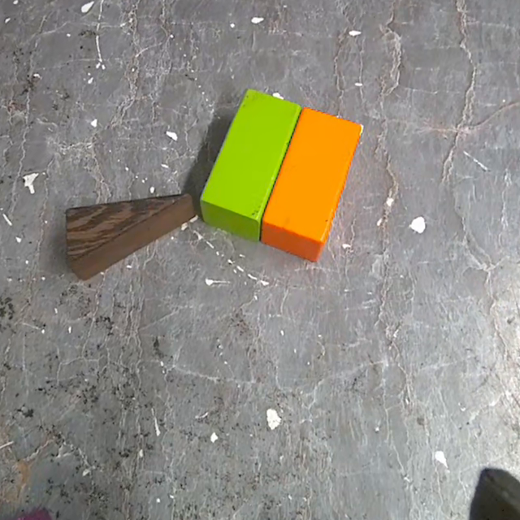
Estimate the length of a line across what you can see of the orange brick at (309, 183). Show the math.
Real size ~ 3.0 cm
Edge pixels: (278, 173), (341, 195)
Size in the image = sqrt((341 - 278)**2 + (195 - 173)**2) = 67 px
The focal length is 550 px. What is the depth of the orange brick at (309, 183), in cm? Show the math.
Distance = focal length * real size / size in the image = 550 * 3.0 / 67 = 24.6 cm
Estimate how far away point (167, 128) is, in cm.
29.9
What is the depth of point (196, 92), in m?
0.31
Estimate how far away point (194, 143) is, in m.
0.29
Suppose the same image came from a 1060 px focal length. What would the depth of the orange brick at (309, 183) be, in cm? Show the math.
Distance = focal length * real size / size in the image = 1060 * 3.0 / 67 = 47.5 cm
